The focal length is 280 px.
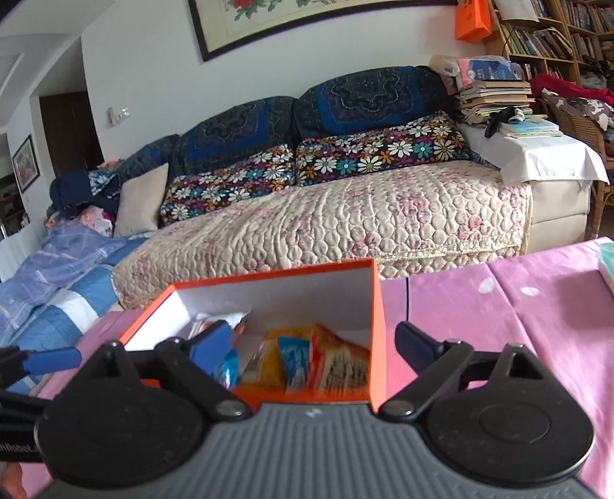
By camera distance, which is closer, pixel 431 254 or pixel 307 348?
pixel 307 348

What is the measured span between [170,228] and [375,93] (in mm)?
1143

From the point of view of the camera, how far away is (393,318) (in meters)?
0.351

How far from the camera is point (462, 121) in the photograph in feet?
3.688

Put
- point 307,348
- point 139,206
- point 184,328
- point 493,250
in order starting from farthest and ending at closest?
point 139,206 → point 493,250 → point 184,328 → point 307,348

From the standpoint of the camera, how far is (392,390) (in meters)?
0.256

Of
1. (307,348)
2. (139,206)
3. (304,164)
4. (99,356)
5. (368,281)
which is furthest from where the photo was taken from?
(139,206)

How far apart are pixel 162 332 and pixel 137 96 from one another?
2073mm

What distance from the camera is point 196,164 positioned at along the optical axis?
1.415m

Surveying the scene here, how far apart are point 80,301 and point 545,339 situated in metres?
1.247

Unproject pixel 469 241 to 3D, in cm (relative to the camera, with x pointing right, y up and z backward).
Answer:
(41.7, 4.1, -70.8)

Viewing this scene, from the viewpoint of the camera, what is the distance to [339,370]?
0.755ft

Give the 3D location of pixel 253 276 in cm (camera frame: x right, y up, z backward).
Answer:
(-7.5, -2.4, -33.4)

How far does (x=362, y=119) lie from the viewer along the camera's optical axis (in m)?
1.249

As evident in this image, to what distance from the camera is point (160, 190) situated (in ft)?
4.535

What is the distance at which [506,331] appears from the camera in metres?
0.270

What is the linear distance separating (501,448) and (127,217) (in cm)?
174.6

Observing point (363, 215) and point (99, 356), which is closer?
point (99, 356)

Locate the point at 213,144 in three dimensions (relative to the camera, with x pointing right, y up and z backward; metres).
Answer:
(-0.550, 0.602, -1.392)

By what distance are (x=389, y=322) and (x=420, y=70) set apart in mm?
1386

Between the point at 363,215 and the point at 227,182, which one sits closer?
the point at 363,215

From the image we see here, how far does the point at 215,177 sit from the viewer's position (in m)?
1.305

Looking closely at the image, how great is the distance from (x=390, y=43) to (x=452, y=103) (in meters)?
0.536
